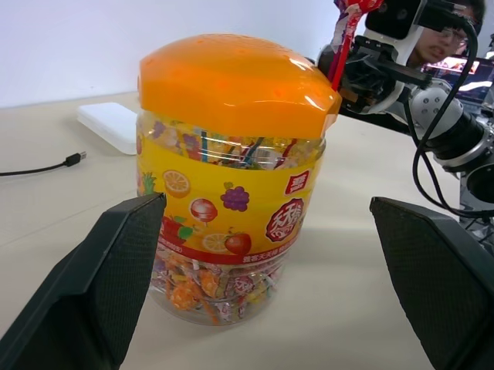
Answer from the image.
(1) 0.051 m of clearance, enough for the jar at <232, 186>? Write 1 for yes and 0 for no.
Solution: 0
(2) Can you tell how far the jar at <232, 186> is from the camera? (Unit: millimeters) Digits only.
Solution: 178
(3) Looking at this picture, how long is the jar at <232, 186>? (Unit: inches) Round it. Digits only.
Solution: 9
